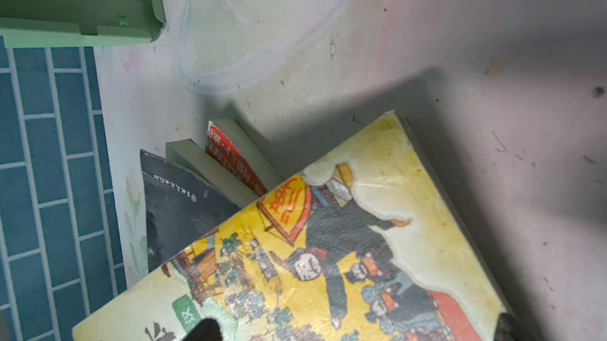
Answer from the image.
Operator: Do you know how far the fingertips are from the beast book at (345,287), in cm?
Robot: 5.2 centimetres
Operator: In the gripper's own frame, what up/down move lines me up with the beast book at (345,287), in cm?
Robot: down: 3.1 centimetres
